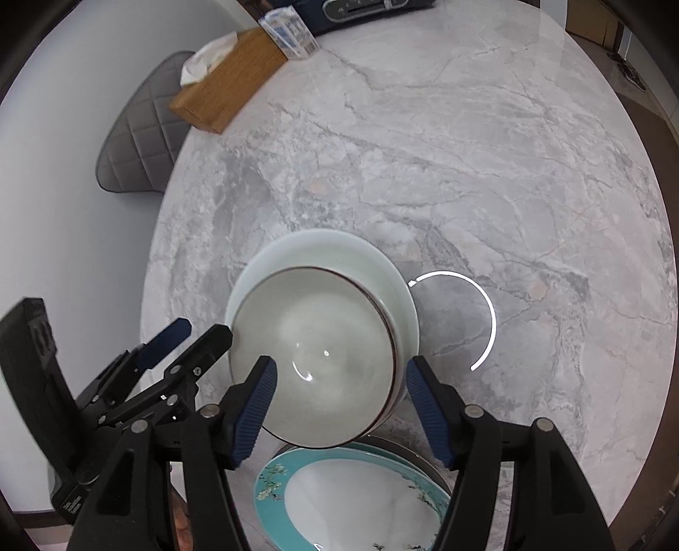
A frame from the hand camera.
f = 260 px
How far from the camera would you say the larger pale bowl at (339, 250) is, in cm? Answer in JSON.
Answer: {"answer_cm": 17.6}
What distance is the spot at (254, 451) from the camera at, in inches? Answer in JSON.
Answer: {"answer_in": 10.2}
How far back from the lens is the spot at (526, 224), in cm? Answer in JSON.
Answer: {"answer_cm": 18.4}
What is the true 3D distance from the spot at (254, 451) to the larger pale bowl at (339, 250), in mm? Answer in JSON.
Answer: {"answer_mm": 256}
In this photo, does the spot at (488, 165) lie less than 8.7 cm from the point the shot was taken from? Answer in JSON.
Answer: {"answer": false}
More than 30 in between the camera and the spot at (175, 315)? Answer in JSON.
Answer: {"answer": false}
